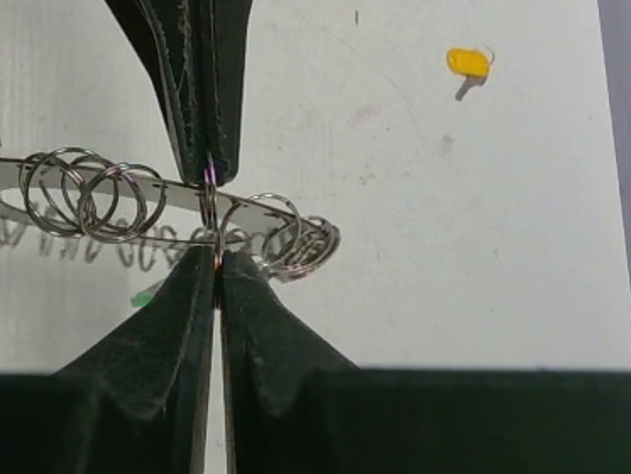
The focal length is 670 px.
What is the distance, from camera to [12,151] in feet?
1.114

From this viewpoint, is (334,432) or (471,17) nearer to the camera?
(334,432)

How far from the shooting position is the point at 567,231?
65.3cm

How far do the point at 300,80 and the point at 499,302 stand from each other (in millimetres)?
254

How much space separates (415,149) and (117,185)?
0.398m

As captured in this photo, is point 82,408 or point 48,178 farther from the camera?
point 48,178

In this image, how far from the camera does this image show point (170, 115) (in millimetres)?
145

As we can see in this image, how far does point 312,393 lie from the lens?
42mm

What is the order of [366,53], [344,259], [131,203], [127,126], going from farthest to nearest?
1. [366,53]
2. [344,259]
3. [127,126]
4. [131,203]

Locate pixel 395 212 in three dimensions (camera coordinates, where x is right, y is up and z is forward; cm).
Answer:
(5.9, 1.9, 51.5)

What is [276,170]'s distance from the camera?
1.476 ft

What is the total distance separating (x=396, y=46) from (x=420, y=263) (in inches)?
6.82

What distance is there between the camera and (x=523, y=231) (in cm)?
61.1

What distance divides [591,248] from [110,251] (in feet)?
1.592

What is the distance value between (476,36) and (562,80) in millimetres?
129

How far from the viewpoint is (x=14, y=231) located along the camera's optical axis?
336mm

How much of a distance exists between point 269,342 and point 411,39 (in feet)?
1.631

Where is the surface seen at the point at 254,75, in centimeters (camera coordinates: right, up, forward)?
(-4.2, 11.0, 44.6)

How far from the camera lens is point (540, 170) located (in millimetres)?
638

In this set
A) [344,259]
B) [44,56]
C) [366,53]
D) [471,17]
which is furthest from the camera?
[471,17]

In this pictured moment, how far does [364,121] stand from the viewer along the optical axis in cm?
50.6

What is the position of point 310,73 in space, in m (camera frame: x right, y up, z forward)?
(-0.004, 0.118, 0.478)

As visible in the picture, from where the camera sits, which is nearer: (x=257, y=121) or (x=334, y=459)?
(x=334, y=459)
